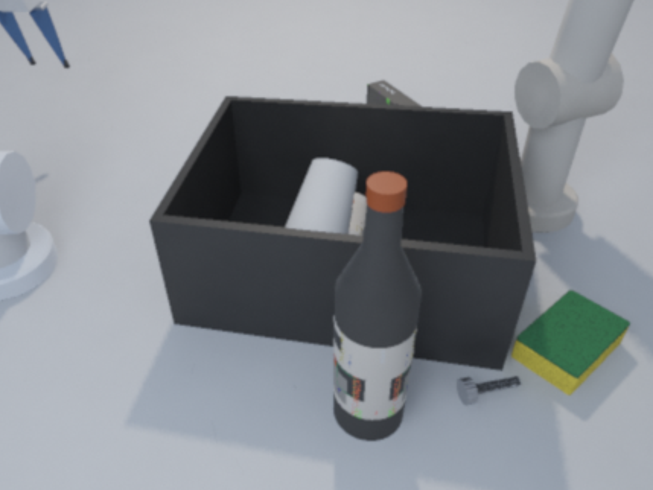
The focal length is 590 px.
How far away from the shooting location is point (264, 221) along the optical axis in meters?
0.90

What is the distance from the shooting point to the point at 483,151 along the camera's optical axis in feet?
2.77

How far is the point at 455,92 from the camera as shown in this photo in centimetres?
122.7

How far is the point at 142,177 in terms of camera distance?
99.9 cm

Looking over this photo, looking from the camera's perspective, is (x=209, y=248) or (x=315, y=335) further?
(x=315, y=335)

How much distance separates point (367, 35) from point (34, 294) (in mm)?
1024

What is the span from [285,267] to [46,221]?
1.575 feet

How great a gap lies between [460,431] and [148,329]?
0.39m

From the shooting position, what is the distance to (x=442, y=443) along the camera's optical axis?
2.062 feet

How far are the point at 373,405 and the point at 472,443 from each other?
12.3 cm

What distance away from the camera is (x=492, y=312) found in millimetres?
643

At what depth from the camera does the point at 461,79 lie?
126.9 cm

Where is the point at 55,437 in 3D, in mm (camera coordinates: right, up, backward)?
(-294, -209, -621)

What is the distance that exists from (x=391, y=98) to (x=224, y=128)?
32.2 centimetres

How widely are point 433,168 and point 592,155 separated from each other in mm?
340

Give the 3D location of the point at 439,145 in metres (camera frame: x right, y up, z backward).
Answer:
(0.157, 0.140, -0.849)

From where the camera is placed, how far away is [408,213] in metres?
0.92

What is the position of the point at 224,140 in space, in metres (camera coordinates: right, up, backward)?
(-0.146, 0.150, -0.839)

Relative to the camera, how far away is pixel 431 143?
84.9cm
